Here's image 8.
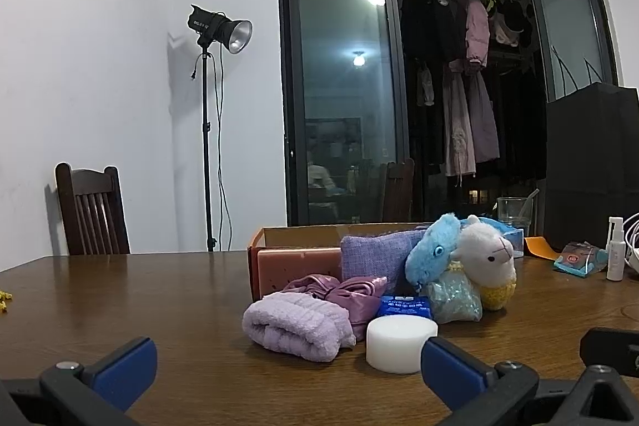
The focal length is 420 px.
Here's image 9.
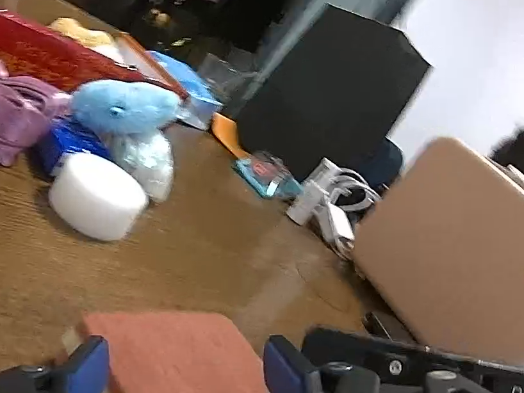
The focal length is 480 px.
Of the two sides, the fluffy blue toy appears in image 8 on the right.
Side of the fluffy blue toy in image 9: left.
